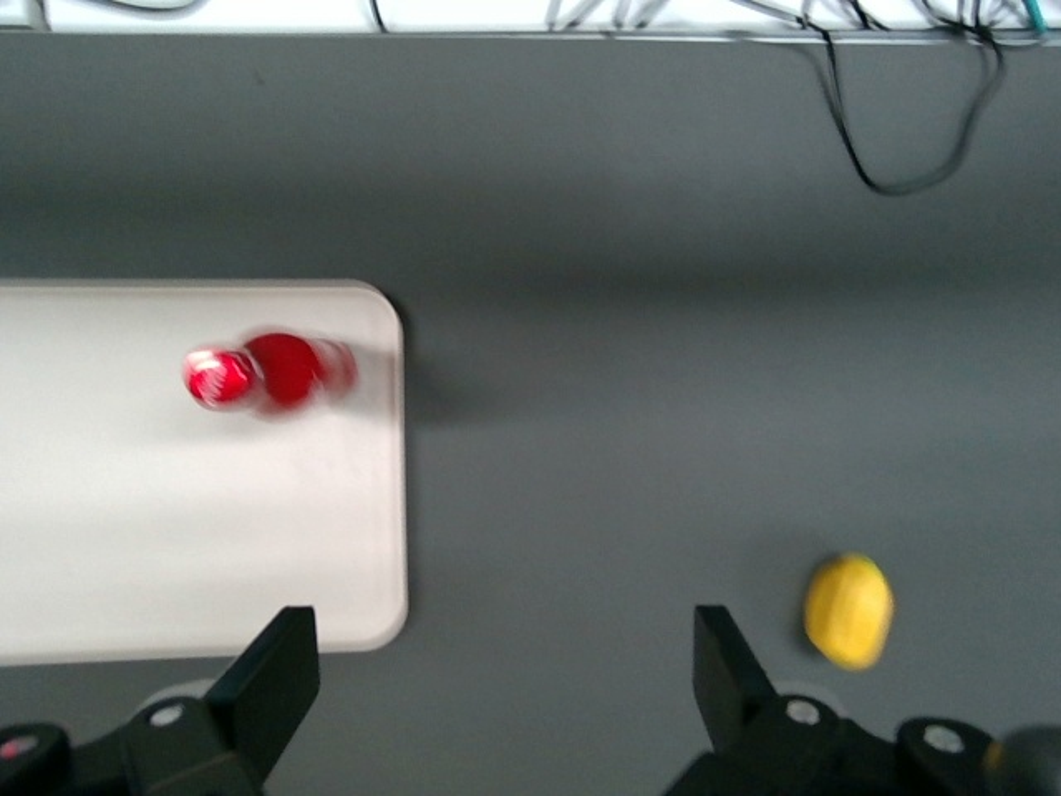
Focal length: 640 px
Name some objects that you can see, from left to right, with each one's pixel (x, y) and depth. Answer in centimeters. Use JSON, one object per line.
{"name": "white tray", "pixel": [138, 521], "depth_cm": 45.6}
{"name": "red plastic bottle", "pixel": [272, 372], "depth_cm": 32.1}
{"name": "yellow mango", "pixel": [847, 602], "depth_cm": 46.2}

